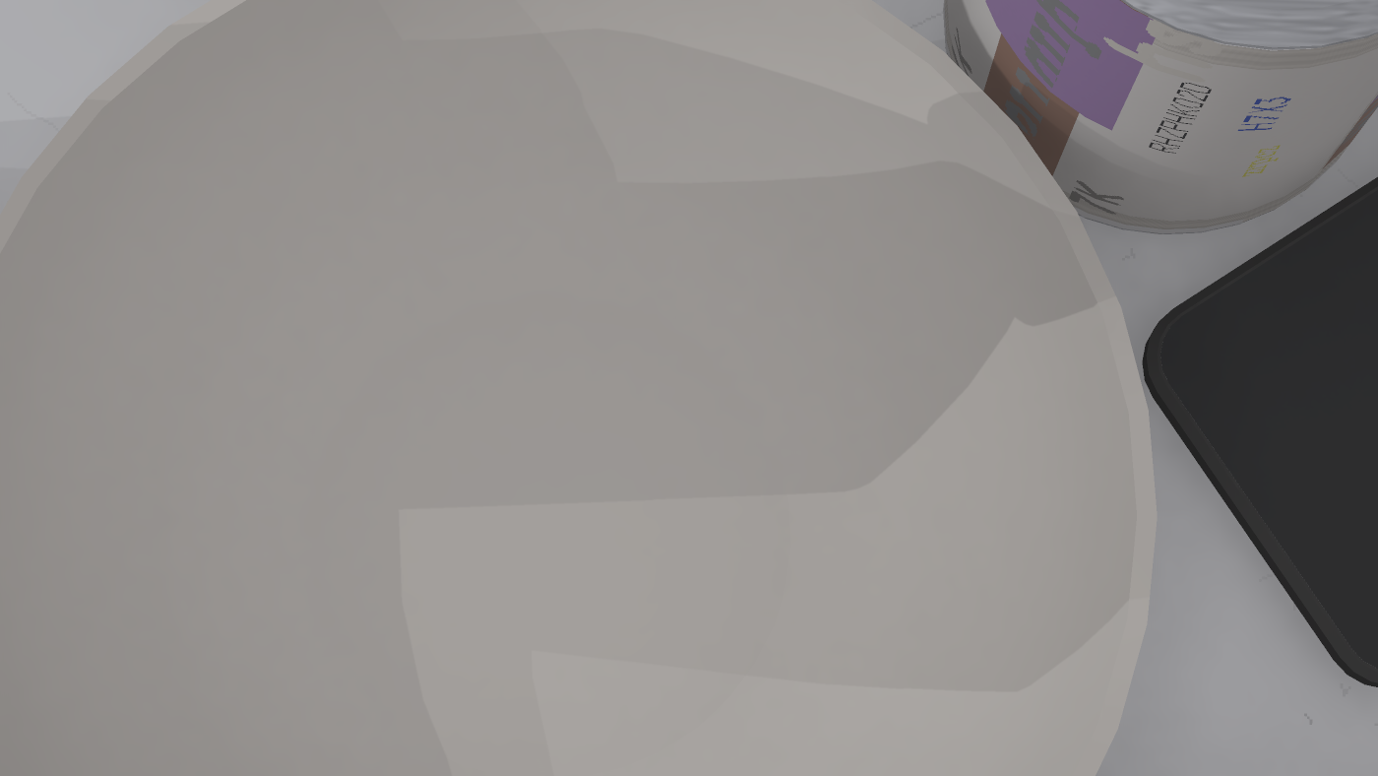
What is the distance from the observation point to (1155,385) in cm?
50.1

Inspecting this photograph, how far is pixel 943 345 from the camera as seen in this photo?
0.491 metres

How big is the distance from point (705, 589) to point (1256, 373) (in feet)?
0.314

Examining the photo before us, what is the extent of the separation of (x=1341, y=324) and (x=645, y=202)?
0.115 meters

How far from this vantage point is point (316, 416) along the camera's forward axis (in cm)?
50.3

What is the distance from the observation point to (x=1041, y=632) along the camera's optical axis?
0.473 metres

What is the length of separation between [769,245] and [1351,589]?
0.108 metres

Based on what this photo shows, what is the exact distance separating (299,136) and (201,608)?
77mm

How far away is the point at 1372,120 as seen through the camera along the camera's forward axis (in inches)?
20.33

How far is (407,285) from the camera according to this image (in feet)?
1.663

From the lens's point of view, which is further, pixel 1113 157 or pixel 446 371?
pixel 446 371

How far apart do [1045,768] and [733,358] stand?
0.089 m

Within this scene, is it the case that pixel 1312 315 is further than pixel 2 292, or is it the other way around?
pixel 1312 315

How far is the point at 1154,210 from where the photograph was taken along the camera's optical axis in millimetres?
494

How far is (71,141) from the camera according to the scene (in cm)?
47.1

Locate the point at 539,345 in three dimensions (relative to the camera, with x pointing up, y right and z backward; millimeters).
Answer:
(7, -24, -505)

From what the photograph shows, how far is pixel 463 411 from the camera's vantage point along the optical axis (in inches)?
19.82

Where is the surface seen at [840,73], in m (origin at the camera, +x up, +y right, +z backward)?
(0.049, 0.024, -0.485)

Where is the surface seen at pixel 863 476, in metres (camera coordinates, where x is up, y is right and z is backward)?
(-0.014, 0.028, -0.499)
